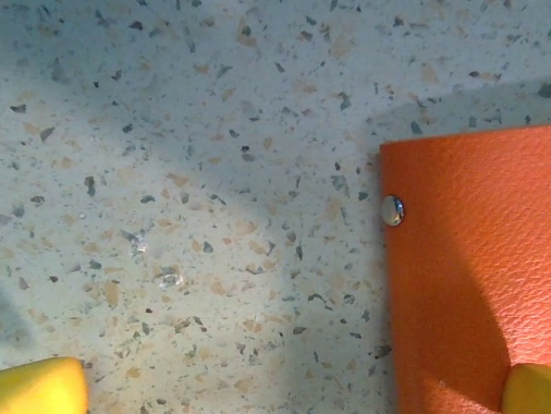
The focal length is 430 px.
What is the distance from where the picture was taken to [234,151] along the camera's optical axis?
9.5 cm

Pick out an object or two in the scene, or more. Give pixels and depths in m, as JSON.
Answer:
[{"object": "small metal stud", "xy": [392, 209], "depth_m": 0.087}]

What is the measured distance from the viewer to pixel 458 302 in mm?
84

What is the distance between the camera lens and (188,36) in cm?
9.3

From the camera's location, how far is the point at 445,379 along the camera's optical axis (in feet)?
0.284

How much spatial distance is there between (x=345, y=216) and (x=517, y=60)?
0.052 meters

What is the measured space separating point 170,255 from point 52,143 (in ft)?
0.116

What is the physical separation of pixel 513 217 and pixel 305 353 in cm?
5.4

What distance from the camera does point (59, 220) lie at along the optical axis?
0.096m

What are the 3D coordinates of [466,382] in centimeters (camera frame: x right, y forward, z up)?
(4.0, 8.6, -3.7)

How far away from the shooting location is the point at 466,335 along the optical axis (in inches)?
3.34

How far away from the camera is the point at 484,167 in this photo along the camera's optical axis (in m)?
0.081

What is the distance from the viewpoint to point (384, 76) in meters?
0.094

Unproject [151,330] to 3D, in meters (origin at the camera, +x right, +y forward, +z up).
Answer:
(-0.029, 0.098, -0.029)

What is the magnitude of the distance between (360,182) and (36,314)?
0.080 meters
